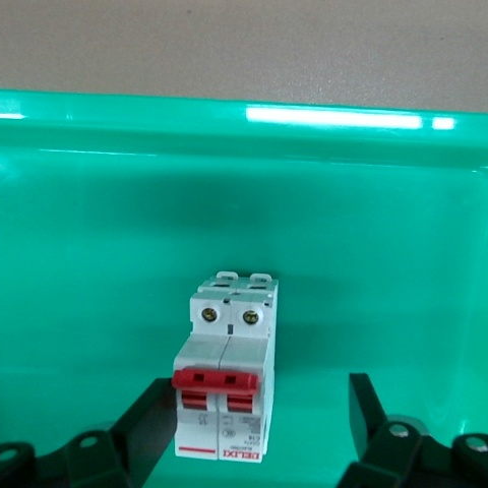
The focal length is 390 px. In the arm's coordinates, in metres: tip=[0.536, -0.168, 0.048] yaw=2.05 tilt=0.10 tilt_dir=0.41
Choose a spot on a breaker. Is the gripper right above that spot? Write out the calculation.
Breaker: pixel (227, 367)
Where the gripper would land: (261, 388)
Error right in the image ~ -0.013 m
Error up in the image ~ 0.015 m
Image right, in the arm's axes = (cos(yaw), sin(yaw)) = (cos(2.05), sin(2.05)) = (-0.461, 0.887)
Image up, in the arm's axes = (-sin(yaw), cos(yaw)) = (-0.887, -0.461)
Move = error right * image right + error up * image up = -0.013 * (-0.461, 0.887) + 0.015 * (-0.887, -0.461) = (-0.007, -0.018) m
New position = tip + move = (0.536, -0.168) + (-0.007, -0.018) = (0.529, -0.186) m
Distance to move = sqrt((-0.007)**2 + (-0.018)**2) = 0.019 m
Lined up (within 0.02 m)? 0.019 < 0.02, so yes
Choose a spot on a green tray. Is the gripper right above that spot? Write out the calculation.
Green tray: pixel (447, 265)
Where the gripper would land: (261, 388)
Error right in the image ~ 0.097 m
Error up in the image ~ 0.037 m
Image right, in the arm's axes = (cos(yaw), sin(yaw)) = (cos(2.05), sin(2.05)) = (-0.461, 0.887)
Image up, in the arm's axes = (-sin(yaw), cos(yaw)) = (-0.887, -0.461)
Move = error right * image right + error up * image up = 0.097 * (-0.461, 0.887) + 0.037 * (-0.887, -0.461) = (-0.078, 0.069) m
New position = tip + move = (0.536, -0.168) + (-0.078, 0.069) = (0.458, -0.099) m
Distance to move = sqrt((-0.078)**2 + 0.069**2) = 0.104 m
Lined up (within 0.02 m)? 0.104 >= 0.02, so no
